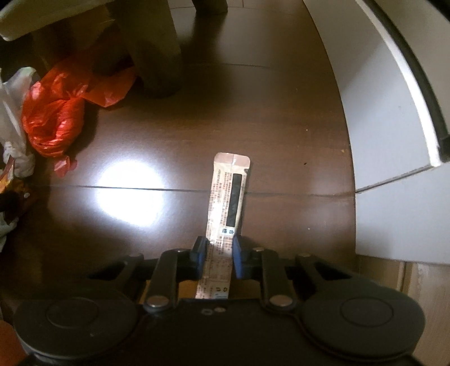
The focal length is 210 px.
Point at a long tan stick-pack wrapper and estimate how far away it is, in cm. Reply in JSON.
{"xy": [227, 197], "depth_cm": 17.0}
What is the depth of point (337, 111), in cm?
19.6
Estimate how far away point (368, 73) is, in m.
0.127
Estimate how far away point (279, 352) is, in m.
0.037
